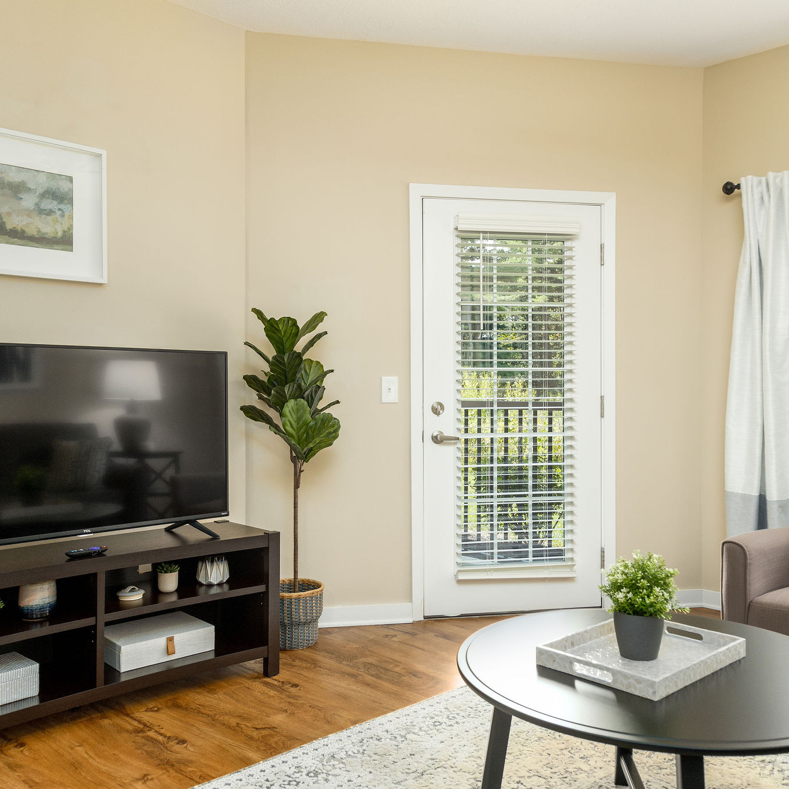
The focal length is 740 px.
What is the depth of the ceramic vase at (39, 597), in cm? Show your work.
Edge pixels: (37, 583), (37, 619)
Real span across the line of sight ≈ 11.8 cm
Span in the image = 619 − 583 = 36 px
Depth = focal length × real span ÷ span in the image = 740 × 11.8 ÷ 36 = 242.6 cm
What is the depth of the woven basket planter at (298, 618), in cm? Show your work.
Edge pixels: (301, 578), (301, 648)
Real span across the line of sight ≈ 29.9 cm
Span in the image = 648 − 578 = 70 px
Depth = focal length × real span ÷ span in the image = 740 × 29.9 ÷ 70 = 316.1 cm
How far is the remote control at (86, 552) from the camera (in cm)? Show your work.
Edge pixels: (65, 555), (108, 549)
Real span across the line of sight ≈ 14.3 cm
Span in the image = √((108 − 65)² + (555 − 549)²) = 43 px
Depth = focal length × real span ÷ span in the image = 740 × 14.3 ÷ 43 = 246.1 cm
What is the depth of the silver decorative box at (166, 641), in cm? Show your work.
Edge pixels: (104, 651), (214, 628)
Real span across the line of sight ≈ 40.5 cm
Span in the image = √((214 − 104)² + (651 − 628)²) = 112 px
Depth = focal length × real span ÷ span in the image = 740 × 40.5 ÷ 112 = 267.6 cm
